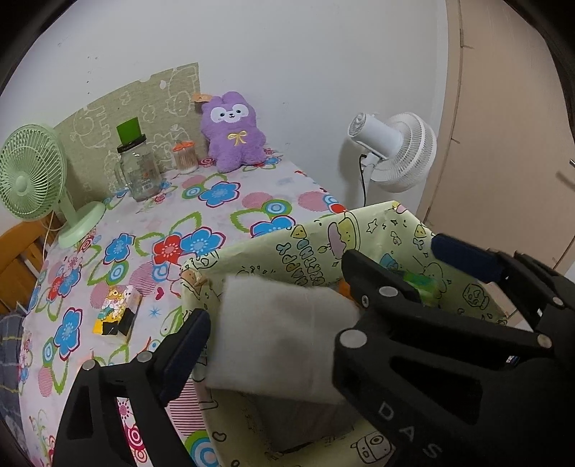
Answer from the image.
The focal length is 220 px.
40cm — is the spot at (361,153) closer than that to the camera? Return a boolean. False
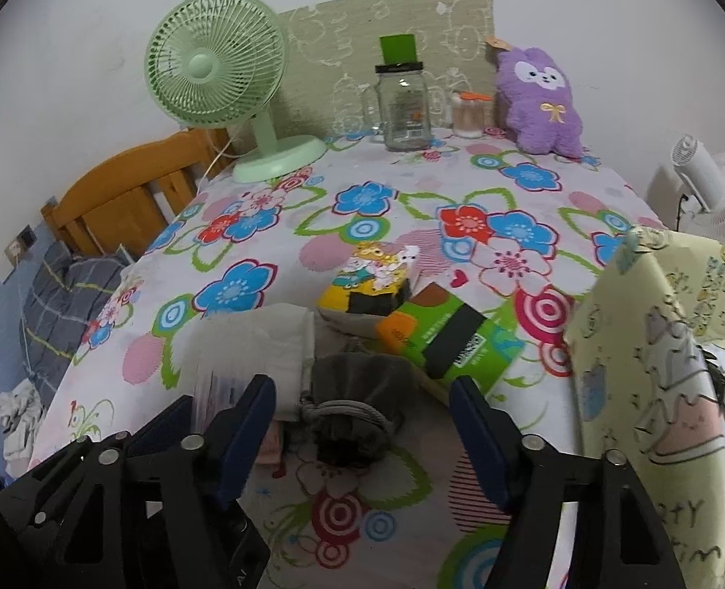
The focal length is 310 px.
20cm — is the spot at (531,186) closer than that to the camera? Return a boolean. False
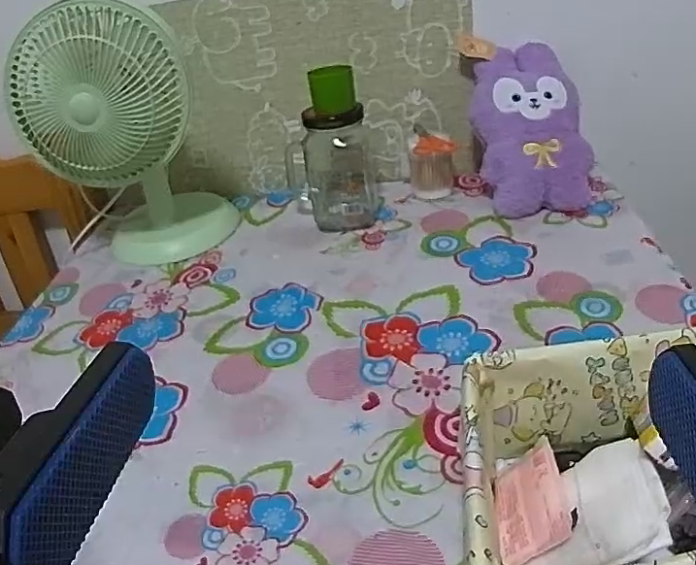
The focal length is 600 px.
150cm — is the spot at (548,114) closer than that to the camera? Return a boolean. True
